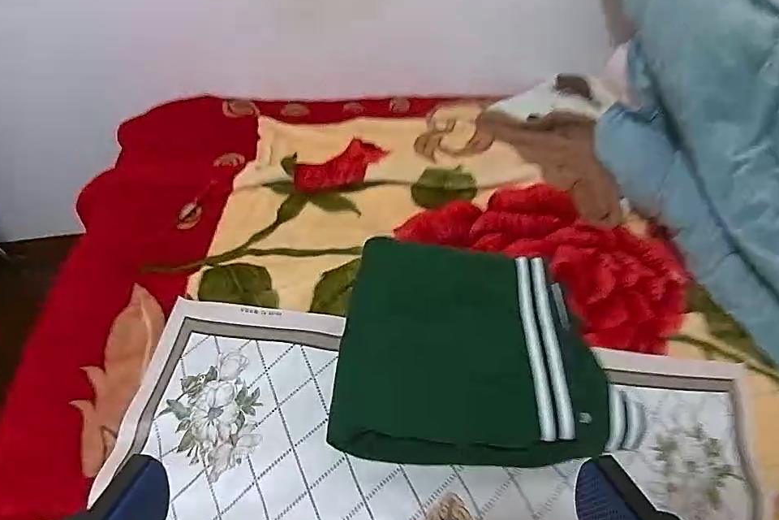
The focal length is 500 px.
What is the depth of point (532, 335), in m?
0.527
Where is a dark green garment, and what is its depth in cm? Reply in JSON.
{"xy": [439, 383], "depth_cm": 51.0}
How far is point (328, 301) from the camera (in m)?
0.669
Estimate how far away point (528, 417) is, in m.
0.474
